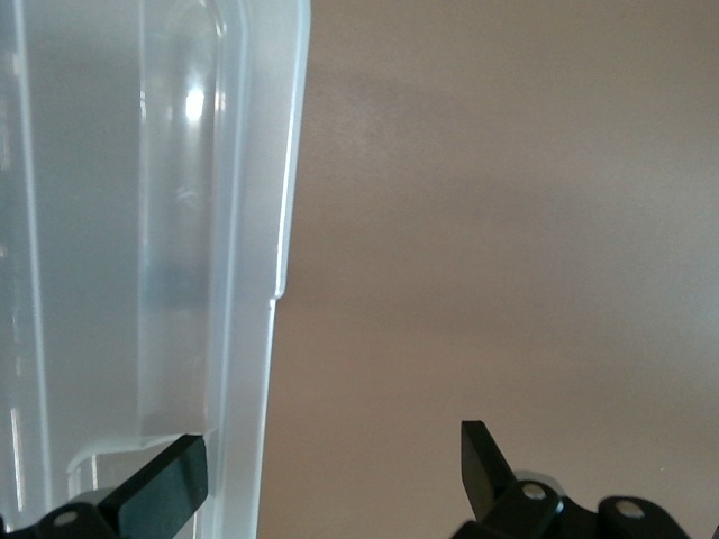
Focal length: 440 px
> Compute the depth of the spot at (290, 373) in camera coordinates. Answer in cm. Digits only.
33.8
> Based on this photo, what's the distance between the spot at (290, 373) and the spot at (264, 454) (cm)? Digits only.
7.5
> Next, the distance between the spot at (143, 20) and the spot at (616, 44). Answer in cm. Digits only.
33.9
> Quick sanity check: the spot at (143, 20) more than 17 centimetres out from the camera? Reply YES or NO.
YES
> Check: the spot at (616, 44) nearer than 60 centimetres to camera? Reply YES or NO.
YES
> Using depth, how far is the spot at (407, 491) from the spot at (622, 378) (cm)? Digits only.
26.3
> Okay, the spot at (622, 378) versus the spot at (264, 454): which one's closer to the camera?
spot at (264, 454)
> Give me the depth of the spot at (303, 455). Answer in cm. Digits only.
36.6
